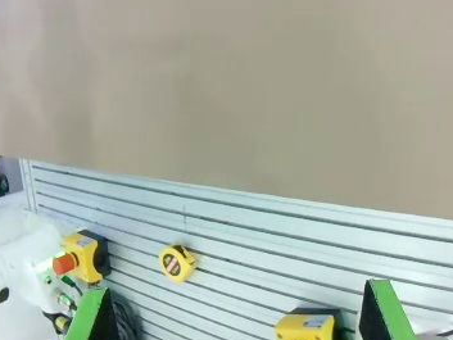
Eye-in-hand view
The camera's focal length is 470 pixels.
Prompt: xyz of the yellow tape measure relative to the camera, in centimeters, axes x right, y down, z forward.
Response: -8.4, 16.4, 72.6

